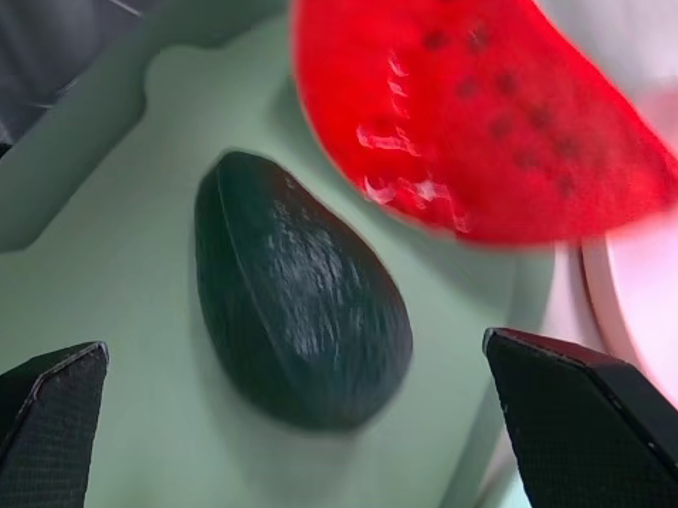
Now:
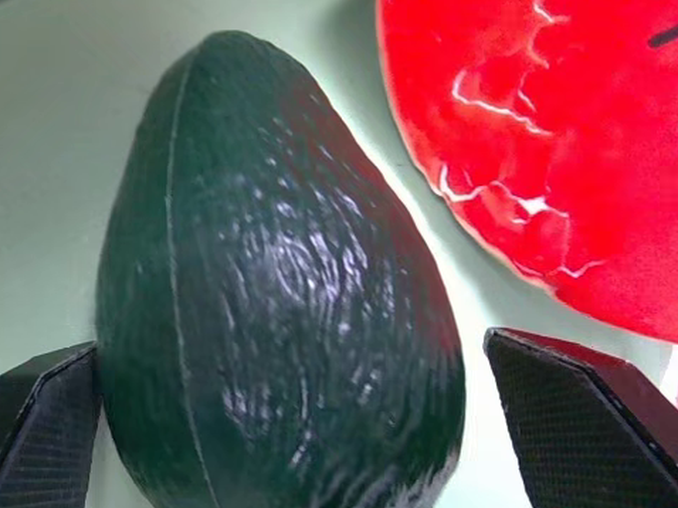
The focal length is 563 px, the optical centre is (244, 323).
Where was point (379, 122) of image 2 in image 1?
[319, 164]
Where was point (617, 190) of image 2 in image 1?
[470, 170]
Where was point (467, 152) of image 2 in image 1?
[376, 167]
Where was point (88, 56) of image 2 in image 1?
[145, 182]
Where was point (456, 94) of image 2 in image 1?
[361, 140]
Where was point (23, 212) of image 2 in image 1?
[139, 282]
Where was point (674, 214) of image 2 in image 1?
[505, 176]
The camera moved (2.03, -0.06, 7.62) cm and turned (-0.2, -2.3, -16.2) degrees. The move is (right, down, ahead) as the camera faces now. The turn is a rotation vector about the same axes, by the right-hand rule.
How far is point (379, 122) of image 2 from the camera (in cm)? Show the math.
Same point in image 1: (319, 164)
Lens distortion: small
Without the rotation = (319, 164) rotated by (0.2, 2.3, 16.2) degrees = (384, 191)
Parallax in y = 191 - 122 = 69 px
Pixels from centre = 191 - 323 = -132 px
Depth = (focal length · move down - pixels from centre · move ahead) / parallax = (563 · (-0.06) - (-132) · 7.62) / 69 = (-33.78 - (-1005.84)) / 69 = 972.06 / 69 = 14.1 cm
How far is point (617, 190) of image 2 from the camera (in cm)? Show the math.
Same point in image 1: (470, 170)
Lens distortion: small
Without the rotation = (470, 170) rotated by (0.2, 2.3, 16.2) degrees = (532, 239)
Parallax in x = 532 - 617 = -85 px
Pixels from centre = 532 - 244 = 288 px
Depth = (focal length · move right - pixels from centre · move ahead) / parallax = (563 · 2.03 - 288 · 7.62) / (-85) = (1142.89 - 2194.56) / (-85) = -1051.67 / (-85) = 12.4 cm
